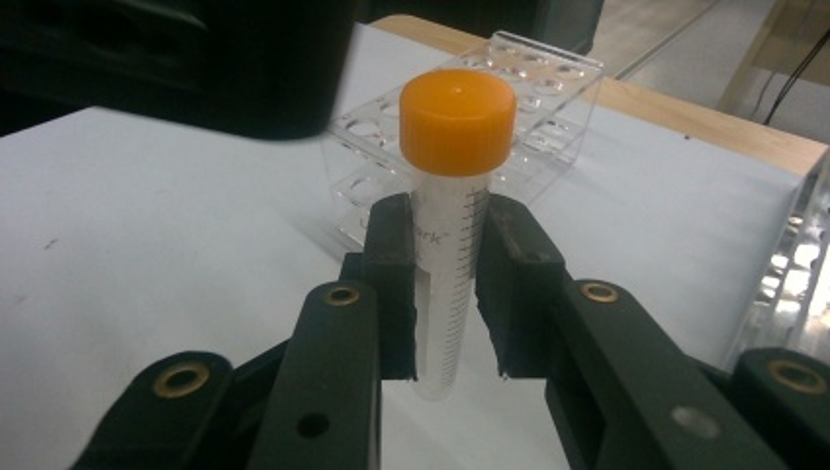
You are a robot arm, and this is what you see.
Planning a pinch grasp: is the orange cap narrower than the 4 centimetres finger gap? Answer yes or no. Yes.
